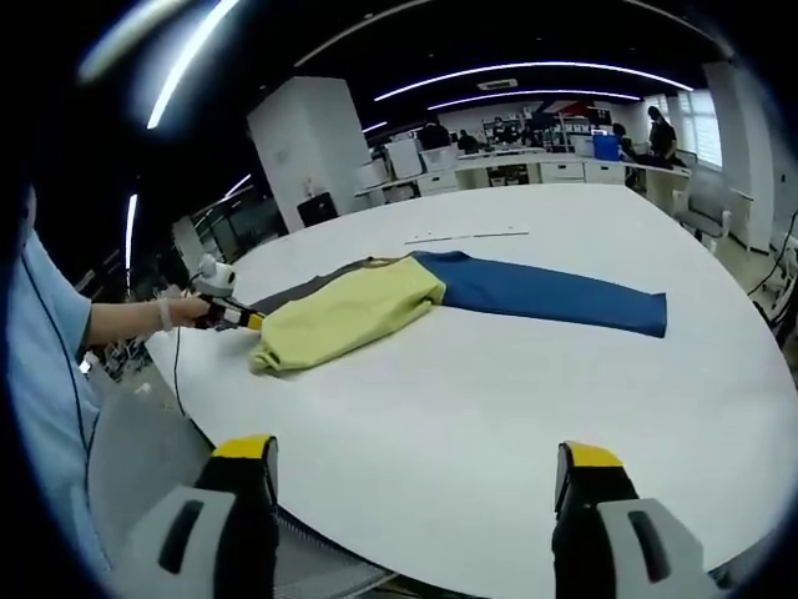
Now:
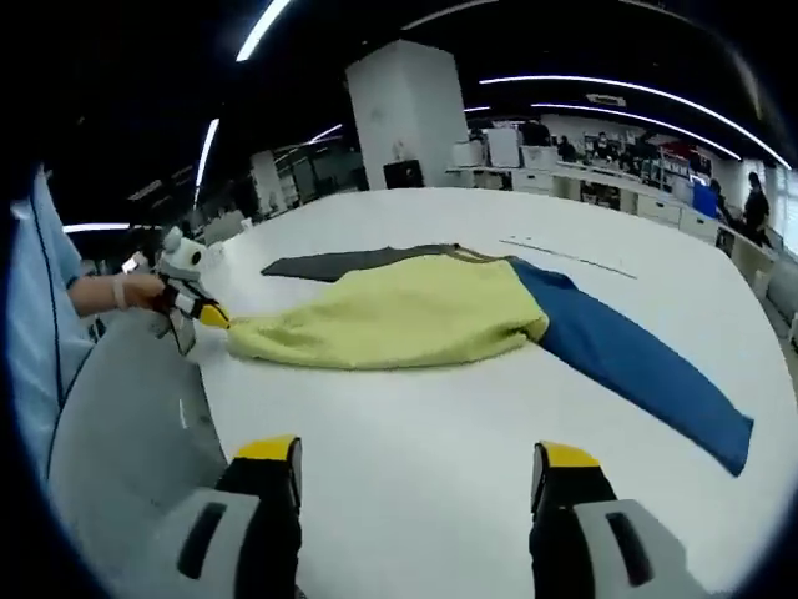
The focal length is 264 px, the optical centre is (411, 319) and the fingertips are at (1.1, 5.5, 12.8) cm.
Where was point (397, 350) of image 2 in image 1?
[335, 343]
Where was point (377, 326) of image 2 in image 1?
[316, 333]
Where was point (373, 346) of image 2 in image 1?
[317, 347]
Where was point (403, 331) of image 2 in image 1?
[339, 328]
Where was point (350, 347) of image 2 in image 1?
[300, 352]
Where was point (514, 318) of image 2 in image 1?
[417, 291]
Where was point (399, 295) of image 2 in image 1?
[329, 307]
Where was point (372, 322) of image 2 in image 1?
[312, 332]
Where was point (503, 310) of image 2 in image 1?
[409, 289]
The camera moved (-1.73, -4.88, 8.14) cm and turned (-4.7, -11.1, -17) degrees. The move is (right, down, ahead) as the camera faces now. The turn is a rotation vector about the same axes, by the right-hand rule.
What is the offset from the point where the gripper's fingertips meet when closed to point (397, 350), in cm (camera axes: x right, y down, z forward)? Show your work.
Match in image 1: (335, 343)
Lens distortion: small
Corrected for the turn = (335, 343) rotated by (4.7, 11.1, 17) degrees = (387, 306)
Parallax in y = 306 − 350 = -44 px
Pixels from centre = 306 − 319 = -13 px
Depth = (focal length × move down − pixels from centre × move ahead) ÷ parallax = (264 × (-4.88) − (-13) × 8.14) ÷ (-44) = (-1288.32 − (-105.82)) ÷ (-44) = -1182.5 ÷ (-44) = 26.9 cm
Right of the camera = (x − centre x) × depth ÷ focal length = (397 − 411) × 26.9 ÷ 264 = -1.4 cm
Down from the camera = (y − centre y) × depth ÷ focal length = (350 − 319) × 26.9 ÷ 264 = 3.2 cm
From the fingertips = (right, down, depth) − fingertips = (-1.4, 3.2, 26.9) − (1.1, 5.5, 12.8) = (-2.5, -2.3, 14.1) cm
Would closing now pinch that exact spot? no
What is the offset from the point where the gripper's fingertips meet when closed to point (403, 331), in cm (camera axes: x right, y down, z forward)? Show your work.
Match in image 1: (339, 328)
Lens distortion: small
Corrected for the turn = (339, 328) rotated by (4.7, 11.1, 17) degrees = (395, 293)
Parallax in y = 293 − 331 = -38 px
Pixels from centre = 293 − 319 = -26 px
Depth = (focal length × move down − pixels from centre × move ahead) ÷ parallax = (264 × (-4.88) − (-26) × 8.14) ÷ (-38) = (-1288.32 − (-211.64)) ÷ (-38) = -1076.68 ÷ (-38) = 28.3 cm
Right of the camera = (x − centre x) × depth ÷ focal length = (403 − 411) × 28.3 ÷ 264 = -0.9 cm
Down from the camera = (y − centre y) × depth ÷ focal length = (331 − 319) × 28.3 ÷ 264 = 1.3 cm
From the fingertips = (right, down, depth) − fingertips = (-0.9, 1.3, 28.3) − (1.1, 5.5, 12.8) = (-2.0, -4.2, 15.5) cm
Would closing now pinch that exact spot? no
